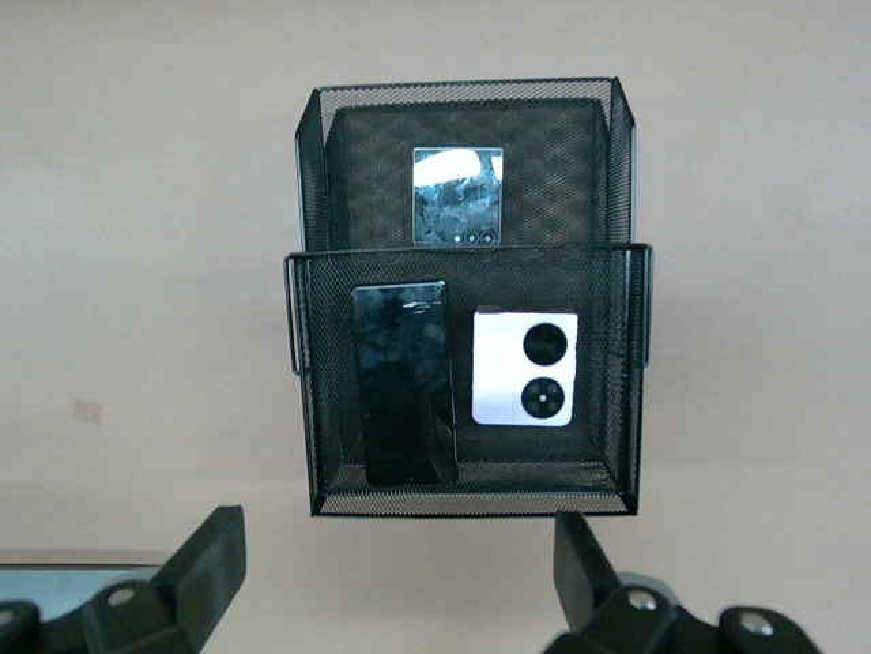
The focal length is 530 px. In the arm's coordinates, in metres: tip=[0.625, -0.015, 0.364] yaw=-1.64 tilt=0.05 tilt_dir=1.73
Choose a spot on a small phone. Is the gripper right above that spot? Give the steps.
Small phone: at (400, 319)
Going straight down, the gripper lands at: (436, 368)
Error right in the image: about -0.027 m
Error up in the image: about 0.037 m
Image right, in the arm's axes = (cos(yaw), sin(yaw)) = (cos(-1.64), sin(-1.64)) = (-0.069, -0.998)
Image up, in the arm's axes = (-sin(yaw), cos(yaw)) = (0.998, -0.069)
Move = error right * image right + error up * image up = -0.027 * (-0.069, -0.998) + 0.037 * (0.998, -0.069) = (0.039, 0.024) m
Goal = tip + move = (0.625, -0.015) + (0.039, 0.024) = (0.664, 0.009) m
Length of the move = sqrt(0.039^2 + 0.024^2) = 0.046 m
Lined up (within 0.02 m)? 0.046 >= 0.02, so no
